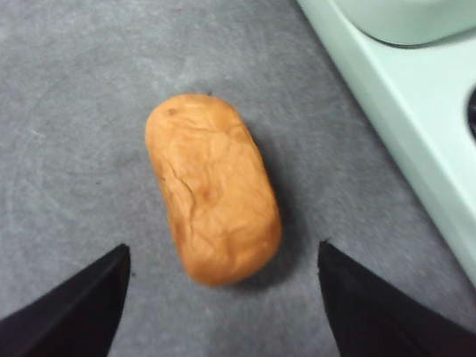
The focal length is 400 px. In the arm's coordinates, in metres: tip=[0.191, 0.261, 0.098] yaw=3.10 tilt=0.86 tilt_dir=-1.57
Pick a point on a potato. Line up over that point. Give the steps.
Potato: pixel (222, 211)
Going straight down, the gripper lands at: (228, 281)
Offset right in the image ≈ -0.003 m
Offset up in the image ≈ 0.025 m
Image right, in the arm's axes = (cos(yaw), sin(yaw)) = (cos(3.10), sin(3.10)) = (-0.999, 0.042)
Image up, in the arm's axes = (-sin(yaw), cos(yaw)) = (-0.042, -0.999)
Move = offset right * image right + offset up * image up = -0.003 * (-0.999, 0.042) + 0.025 * (-0.042, -0.999) = (0.002, -0.025) m
Target = tip + move = (0.191, 0.261) + (0.002, -0.025) = (0.193, 0.236) m
Length of the move = sqrt(0.002^2 + (-0.025)^2) = 0.025 m
Lined up before moving (within 0.02 m)? 0.025 >= 0.02, so no
